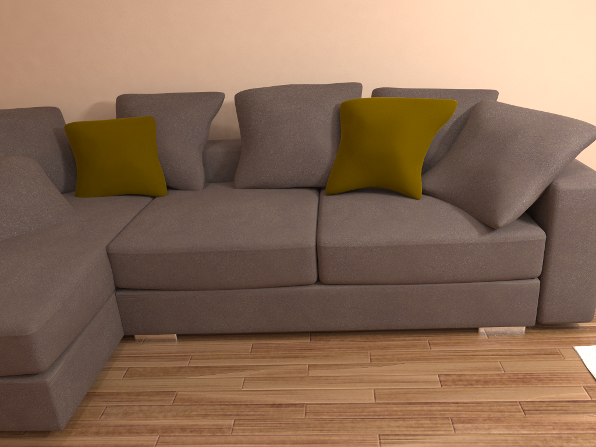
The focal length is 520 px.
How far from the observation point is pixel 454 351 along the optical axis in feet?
7.88

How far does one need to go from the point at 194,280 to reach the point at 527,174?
1.58 m

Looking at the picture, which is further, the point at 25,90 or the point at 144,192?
the point at 25,90

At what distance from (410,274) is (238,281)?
80 cm

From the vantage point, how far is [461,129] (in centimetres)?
281

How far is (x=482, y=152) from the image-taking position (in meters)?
2.47

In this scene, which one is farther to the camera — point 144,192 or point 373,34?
point 373,34

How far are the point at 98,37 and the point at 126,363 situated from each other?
222 centimetres

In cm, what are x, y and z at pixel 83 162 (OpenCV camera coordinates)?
(-127, -36, 306)

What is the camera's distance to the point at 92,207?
287 cm

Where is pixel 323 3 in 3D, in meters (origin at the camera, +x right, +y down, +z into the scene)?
(0.17, -1.41, 3.30)

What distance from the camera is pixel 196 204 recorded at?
2.82m

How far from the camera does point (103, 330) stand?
2.39 m

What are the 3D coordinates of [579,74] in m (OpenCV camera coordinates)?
(1.84, -0.97, 3.37)

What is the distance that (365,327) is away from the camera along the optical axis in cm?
251

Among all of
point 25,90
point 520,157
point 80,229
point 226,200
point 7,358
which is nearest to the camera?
point 7,358

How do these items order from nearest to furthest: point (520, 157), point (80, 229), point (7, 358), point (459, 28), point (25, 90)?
point (7, 358), point (520, 157), point (80, 229), point (459, 28), point (25, 90)

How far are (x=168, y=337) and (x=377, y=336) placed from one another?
3.47 ft

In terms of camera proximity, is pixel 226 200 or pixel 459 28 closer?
pixel 226 200

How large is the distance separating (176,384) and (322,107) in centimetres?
168

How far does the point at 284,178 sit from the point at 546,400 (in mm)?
1711

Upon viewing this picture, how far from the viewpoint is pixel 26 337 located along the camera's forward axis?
1.86m

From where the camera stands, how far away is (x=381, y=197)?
2.73 metres
